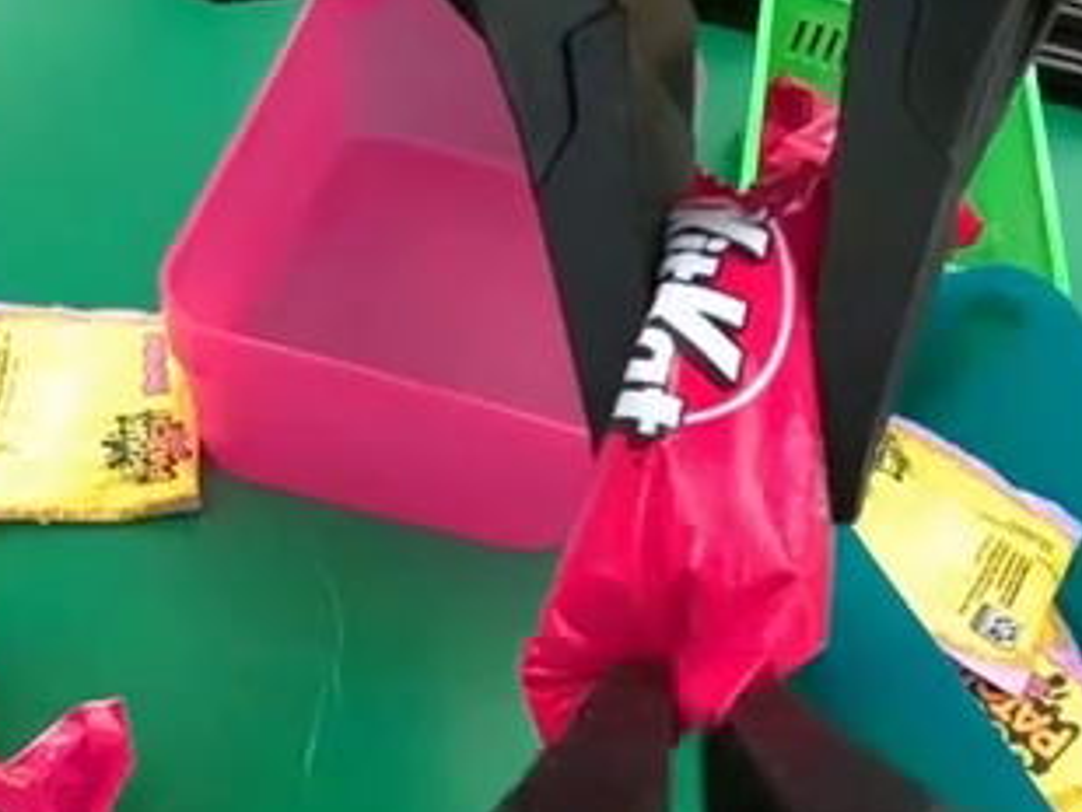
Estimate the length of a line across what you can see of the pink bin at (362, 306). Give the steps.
Real size ~ 15.6 cm
Edge pixels: (296, 28), (411, 522)
Apparent size = sqrt((411 - 296)**2 + (522 - 28)**2) = 507 px
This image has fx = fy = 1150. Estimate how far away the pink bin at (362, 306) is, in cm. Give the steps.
Distance = focal length * real size / apparent size = 1150 * 15.6 / 507 = 35.4 cm
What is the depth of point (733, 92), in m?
0.482
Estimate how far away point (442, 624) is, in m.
0.315
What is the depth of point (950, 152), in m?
0.107
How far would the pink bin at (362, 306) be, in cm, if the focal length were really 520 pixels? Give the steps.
Distance = focal length * real size / apparent size = 520 * 15.6 / 507 = 16.0 cm
